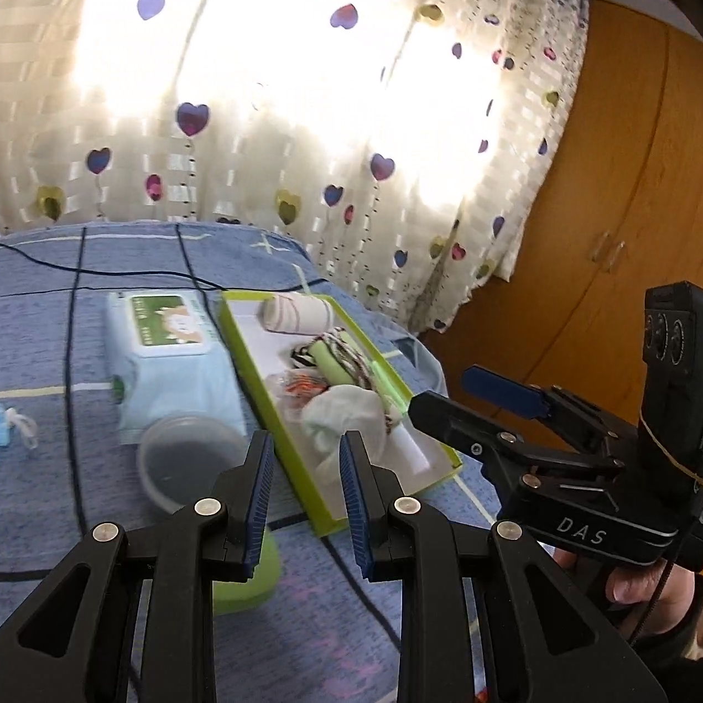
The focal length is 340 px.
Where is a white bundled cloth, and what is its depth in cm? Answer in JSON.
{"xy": [291, 312], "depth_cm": 38.3}
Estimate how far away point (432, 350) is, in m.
1.125
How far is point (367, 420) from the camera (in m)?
0.260
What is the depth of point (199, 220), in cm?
59.9
